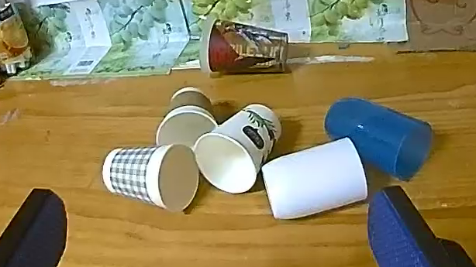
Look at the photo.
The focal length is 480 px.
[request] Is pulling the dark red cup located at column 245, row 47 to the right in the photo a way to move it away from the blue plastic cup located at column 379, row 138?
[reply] no
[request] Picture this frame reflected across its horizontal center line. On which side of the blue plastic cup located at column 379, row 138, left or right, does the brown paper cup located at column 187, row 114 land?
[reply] left
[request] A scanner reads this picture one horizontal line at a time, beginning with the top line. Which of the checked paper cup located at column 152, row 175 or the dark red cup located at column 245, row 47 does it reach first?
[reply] the dark red cup
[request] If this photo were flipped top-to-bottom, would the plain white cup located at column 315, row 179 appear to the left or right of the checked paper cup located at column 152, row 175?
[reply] right
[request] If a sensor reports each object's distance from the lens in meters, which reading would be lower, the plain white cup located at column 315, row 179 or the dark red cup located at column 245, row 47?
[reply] the plain white cup
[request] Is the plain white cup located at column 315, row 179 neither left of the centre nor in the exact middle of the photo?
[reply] yes
